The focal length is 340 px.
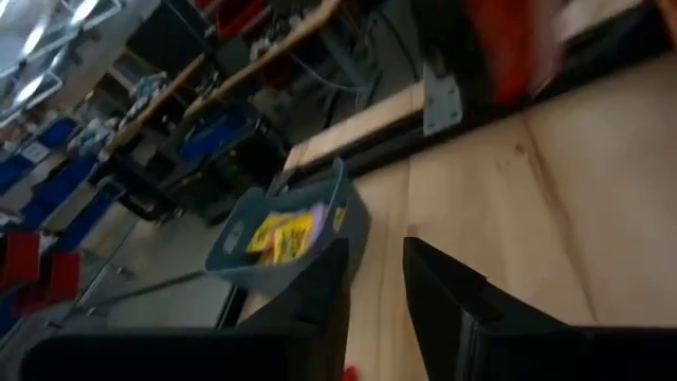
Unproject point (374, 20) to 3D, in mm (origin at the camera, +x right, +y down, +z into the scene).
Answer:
(354, -1777, 3507)

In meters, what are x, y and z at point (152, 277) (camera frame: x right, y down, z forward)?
(-1.654, 0.744, 2.997)

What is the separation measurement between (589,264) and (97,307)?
396.0 centimetres

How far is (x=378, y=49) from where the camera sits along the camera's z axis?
3.198m

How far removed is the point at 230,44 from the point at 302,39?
2.034ft

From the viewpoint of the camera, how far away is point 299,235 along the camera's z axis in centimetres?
40.3

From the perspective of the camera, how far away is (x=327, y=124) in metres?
2.826

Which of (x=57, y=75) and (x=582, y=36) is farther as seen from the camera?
(x=57, y=75)

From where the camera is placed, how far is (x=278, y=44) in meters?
2.287

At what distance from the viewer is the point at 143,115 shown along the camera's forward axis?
9.657ft

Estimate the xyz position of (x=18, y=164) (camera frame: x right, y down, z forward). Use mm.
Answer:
(-3380, -302, 3556)

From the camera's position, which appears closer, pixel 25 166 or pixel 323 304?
pixel 323 304

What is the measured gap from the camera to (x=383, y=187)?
1.465 feet

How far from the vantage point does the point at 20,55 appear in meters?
3.895

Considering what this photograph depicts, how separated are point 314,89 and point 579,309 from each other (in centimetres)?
335.2

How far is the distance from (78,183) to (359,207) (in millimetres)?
4515

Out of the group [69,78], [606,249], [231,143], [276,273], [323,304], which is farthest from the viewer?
[69,78]

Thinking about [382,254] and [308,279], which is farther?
[382,254]

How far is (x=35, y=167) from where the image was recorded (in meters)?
3.642

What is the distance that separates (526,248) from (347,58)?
8.251ft

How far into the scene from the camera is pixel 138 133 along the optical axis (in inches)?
120.94

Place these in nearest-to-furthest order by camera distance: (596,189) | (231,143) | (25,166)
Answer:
(596,189) < (231,143) < (25,166)

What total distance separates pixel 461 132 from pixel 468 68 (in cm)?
8.0
